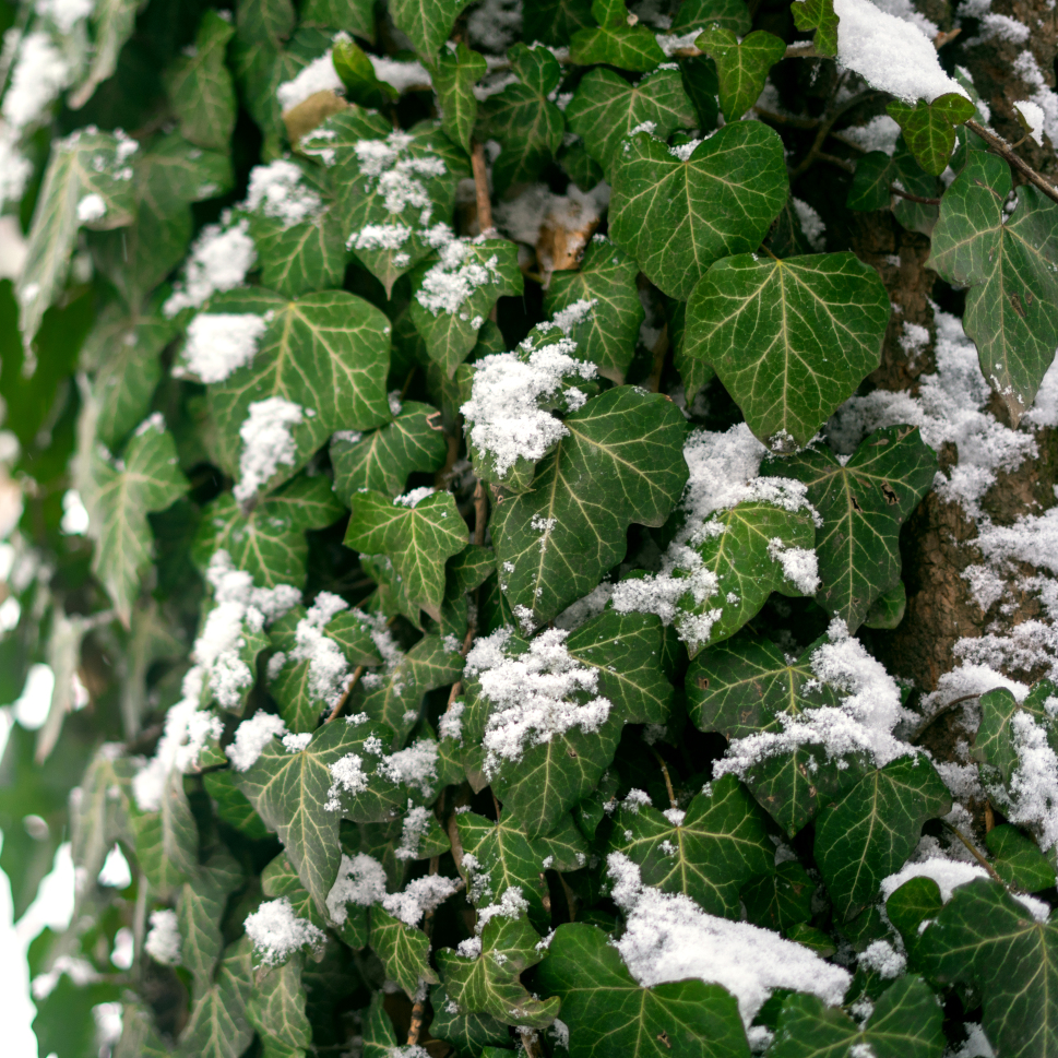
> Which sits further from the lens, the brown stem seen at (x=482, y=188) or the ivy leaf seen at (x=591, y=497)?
brown stem
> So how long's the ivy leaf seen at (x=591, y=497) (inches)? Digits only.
2.7
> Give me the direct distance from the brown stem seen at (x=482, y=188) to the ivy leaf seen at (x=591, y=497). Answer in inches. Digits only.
4.3
